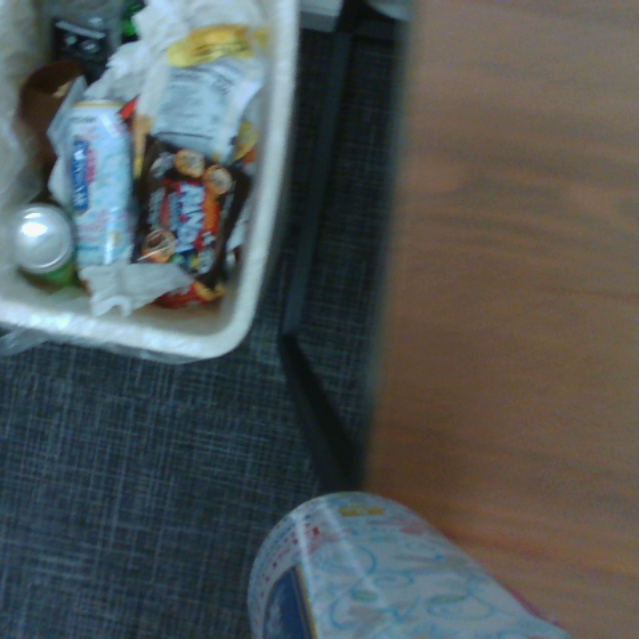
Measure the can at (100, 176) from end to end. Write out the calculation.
Real size ≈ 13.2 cm
Edge pixels: (98, 101), (103, 263)
Size in pixels = √((103 − 98)² + (263 − 101)²) = 162 px
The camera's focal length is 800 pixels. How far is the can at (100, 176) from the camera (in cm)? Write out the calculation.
Depth = focal length × real size / size in pixels = 800 × 13.2 / 162 = 65.2 cm
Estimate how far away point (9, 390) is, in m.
1.013
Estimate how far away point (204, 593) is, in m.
1.013
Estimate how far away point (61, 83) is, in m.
0.675
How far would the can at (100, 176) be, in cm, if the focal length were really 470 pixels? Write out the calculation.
Depth = focal length × real size / size in pixels = 470 × 13.2 / 162 = 38.3 cm
